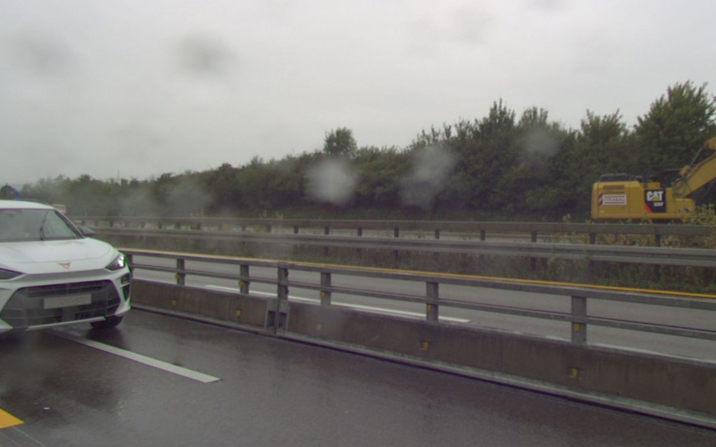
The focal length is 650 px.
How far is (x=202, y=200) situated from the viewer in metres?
67.2

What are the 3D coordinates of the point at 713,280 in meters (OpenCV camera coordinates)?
(6.38, 0.99, 11.34)

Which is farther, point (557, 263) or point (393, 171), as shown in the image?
point (393, 171)

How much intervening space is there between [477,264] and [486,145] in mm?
29734

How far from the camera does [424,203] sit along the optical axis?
4825 cm

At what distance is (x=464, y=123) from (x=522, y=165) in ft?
24.2

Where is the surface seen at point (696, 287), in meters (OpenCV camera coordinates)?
(5.97, 1.10, 11.16)

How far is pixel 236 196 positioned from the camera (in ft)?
214

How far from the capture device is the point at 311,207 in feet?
188

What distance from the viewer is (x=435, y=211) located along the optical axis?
4681cm

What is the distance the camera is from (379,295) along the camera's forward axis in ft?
37.0

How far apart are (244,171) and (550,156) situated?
36.5m

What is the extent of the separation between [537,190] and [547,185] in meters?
0.62

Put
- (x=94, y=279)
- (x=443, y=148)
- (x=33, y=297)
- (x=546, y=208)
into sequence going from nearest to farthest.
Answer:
(x=33, y=297), (x=94, y=279), (x=546, y=208), (x=443, y=148)

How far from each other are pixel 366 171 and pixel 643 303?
43002 mm

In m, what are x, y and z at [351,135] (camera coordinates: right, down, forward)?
(-0.52, -7.68, 57.86)

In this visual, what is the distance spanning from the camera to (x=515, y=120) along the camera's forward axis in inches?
1745

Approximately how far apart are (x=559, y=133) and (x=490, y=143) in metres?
4.74

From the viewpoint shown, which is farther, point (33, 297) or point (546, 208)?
point (546, 208)

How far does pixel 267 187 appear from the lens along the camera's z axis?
5947 cm

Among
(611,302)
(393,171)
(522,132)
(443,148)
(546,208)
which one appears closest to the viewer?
(611,302)

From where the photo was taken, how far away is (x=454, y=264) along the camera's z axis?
1554 centimetres

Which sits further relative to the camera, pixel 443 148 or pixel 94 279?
pixel 443 148
